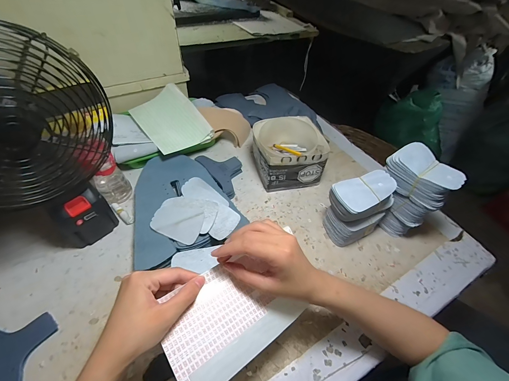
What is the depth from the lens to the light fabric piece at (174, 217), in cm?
44.2
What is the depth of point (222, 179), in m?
0.54
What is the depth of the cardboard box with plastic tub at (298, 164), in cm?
55.9
